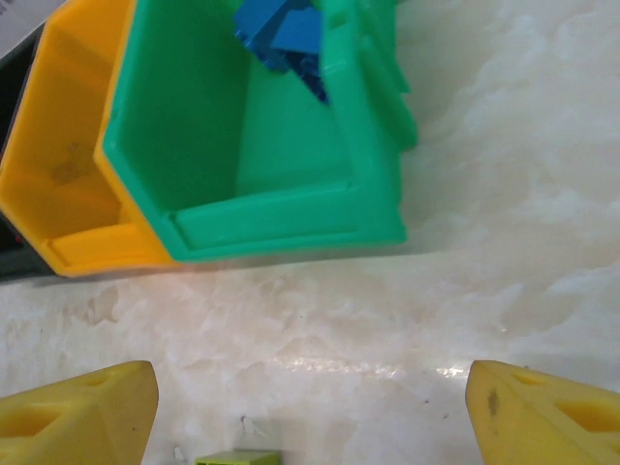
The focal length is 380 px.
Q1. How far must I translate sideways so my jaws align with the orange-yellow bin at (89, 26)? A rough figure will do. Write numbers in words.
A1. Left fifteen centimetres

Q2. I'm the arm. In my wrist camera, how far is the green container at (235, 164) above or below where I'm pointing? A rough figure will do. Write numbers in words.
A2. Up one centimetre

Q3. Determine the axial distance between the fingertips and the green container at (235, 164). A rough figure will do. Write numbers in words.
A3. Sixteen centimetres

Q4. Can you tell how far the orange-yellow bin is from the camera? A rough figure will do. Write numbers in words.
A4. Twenty-six centimetres

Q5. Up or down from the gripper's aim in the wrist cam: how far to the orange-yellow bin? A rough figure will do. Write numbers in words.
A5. Up nine centimetres

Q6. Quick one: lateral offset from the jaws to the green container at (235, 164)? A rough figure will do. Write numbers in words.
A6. Left four centimetres

